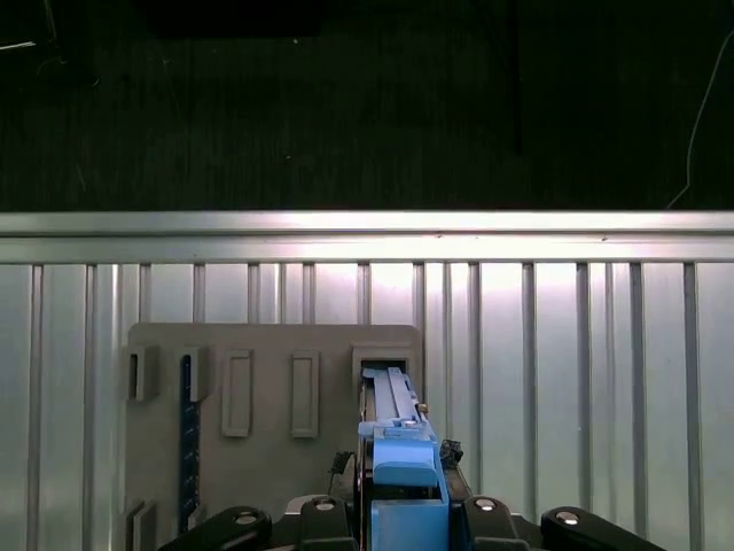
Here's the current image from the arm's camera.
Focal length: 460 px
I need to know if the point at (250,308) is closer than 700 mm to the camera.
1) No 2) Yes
2)
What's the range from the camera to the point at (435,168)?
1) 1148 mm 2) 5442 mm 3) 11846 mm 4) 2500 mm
1)
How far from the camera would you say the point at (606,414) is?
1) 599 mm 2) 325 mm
2)
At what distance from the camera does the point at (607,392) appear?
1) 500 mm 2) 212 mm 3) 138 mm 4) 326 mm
4)
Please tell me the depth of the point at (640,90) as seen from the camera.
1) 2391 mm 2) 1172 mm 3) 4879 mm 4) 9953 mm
2)
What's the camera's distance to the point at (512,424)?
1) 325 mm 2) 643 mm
1)
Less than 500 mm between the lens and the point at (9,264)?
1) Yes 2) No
1)
